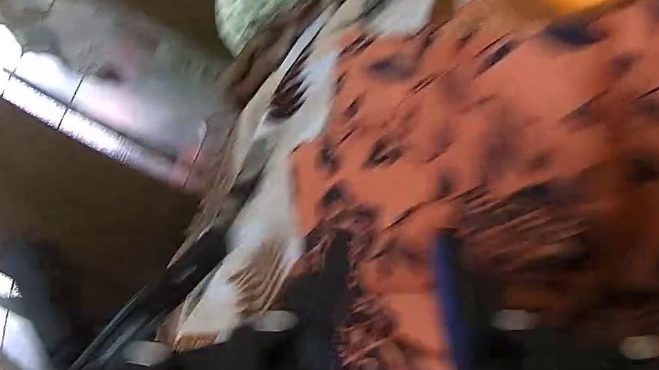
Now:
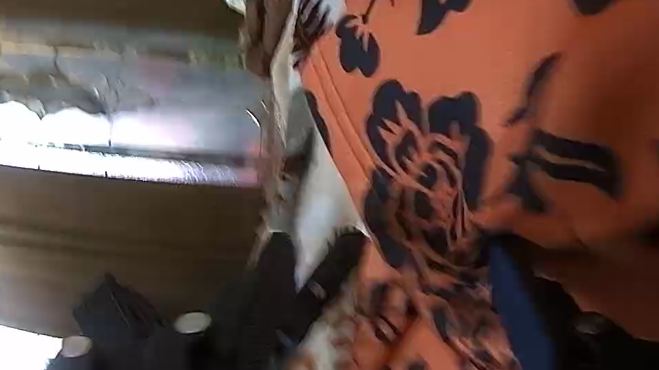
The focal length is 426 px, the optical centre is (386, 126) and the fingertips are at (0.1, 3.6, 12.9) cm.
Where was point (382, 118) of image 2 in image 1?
[331, 199]
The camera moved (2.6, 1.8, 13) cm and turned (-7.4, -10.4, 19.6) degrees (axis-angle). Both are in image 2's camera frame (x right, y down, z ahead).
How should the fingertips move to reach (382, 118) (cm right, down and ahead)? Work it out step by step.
Match in image 1: (331, 199)
Lens distortion: small
With the camera's turn undone = (331, 199) rotated by (7.4, 10.4, -19.6) degrees = (425, 145)
Parallax in x = 425 - 382 = 43 px
Pixels from centre = 425 - 386 = 39 px
Depth = (focal length × move right - pixels from centre × move ahead) / parallax = (426 × 2.6 - 39 × 13) / 43 = (1107.6 - 507) / 43 = 600.6 / 43 = 14.0 cm
Right of the camera = (x - centre x) × depth / focal length = (382 - 386) × 14.0 / 426 = -0.1 cm
Down from the camera = (y - centre y) × depth / focal length = (118 - 126) × 14.0 / 426 = -0.3 cm
Offset = (right, down, depth) - fingertips = (-0.1, -0.3, 14.0) - (0.1, 3.6, 12.9) = (-0.2, -3.9, 1.1) cm
Between the fingers? no
